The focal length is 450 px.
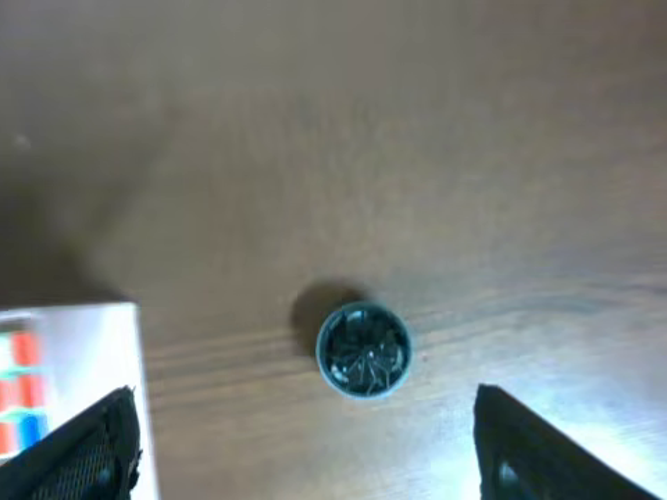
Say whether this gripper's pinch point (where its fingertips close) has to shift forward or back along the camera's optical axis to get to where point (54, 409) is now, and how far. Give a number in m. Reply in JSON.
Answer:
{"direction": "forward", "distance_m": 0.066}

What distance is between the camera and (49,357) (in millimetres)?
161

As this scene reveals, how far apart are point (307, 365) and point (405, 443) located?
0.239 ft

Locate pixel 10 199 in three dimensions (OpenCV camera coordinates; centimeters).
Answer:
(-20.1, -3.2, 26.1)

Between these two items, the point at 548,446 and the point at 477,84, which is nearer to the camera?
the point at 548,446

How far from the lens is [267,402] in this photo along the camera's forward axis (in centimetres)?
26.4

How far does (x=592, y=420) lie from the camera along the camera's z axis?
282mm

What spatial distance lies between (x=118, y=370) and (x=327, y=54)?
23.0cm

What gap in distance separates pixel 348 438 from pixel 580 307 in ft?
0.53

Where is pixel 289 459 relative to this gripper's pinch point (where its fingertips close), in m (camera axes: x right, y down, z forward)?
(-0.017, 0.088, 0.167)

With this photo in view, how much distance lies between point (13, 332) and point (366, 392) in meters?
0.18

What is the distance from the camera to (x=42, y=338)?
6.37 inches

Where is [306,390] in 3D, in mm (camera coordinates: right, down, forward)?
(-17, 84, 267)

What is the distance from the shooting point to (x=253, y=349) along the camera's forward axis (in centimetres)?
26.6

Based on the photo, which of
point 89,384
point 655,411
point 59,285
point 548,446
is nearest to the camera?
point 548,446

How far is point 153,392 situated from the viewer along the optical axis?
0.846 ft

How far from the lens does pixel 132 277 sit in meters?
0.26

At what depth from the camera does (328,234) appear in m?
0.28

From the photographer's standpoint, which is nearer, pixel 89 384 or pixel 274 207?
pixel 89 384

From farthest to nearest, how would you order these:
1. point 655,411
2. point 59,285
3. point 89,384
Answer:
point 655,411, point 59,285, point 89,384

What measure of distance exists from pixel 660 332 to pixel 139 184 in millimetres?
333

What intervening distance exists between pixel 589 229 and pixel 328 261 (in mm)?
164

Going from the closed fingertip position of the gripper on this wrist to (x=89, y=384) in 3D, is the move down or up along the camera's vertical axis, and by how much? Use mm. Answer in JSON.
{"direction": "down", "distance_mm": 27}

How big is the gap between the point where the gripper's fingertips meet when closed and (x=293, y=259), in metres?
0.18

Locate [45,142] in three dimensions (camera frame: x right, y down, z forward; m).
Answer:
(-0.182, -0.068, 0.267)

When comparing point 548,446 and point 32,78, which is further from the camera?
point 32,78

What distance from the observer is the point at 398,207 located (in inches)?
11.18
